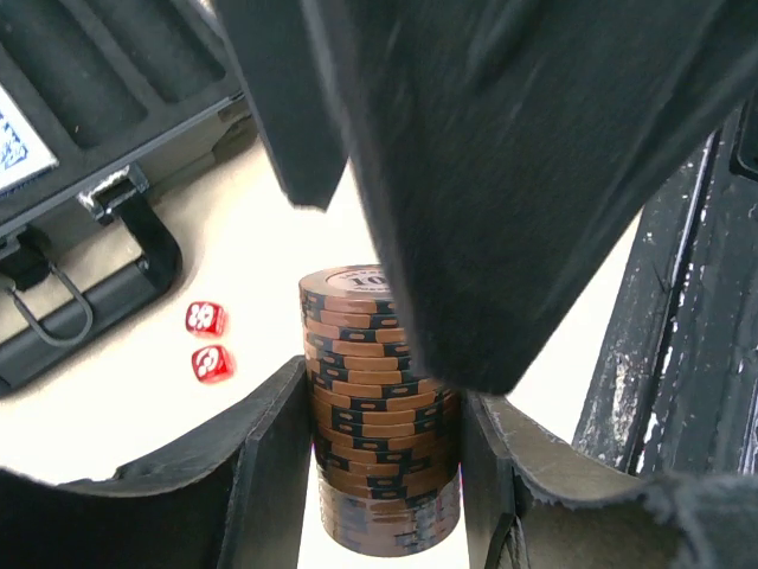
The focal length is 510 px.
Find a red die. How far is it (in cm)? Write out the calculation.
Position in the image: (204, 314)
Opposite edges: (186, 319), (225, 319)
Apparent size = 225 − 186 = 39 px
True size ≈ 2.1 cm
Distance = focal length × true size ÷ apparent size = 510 × 2.1 ÷ 39 = 27.5 cm
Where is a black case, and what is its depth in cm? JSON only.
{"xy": [114, 68], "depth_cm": 29.2}
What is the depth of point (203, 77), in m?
0.320
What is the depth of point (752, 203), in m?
0.370
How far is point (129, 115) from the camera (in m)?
0.300
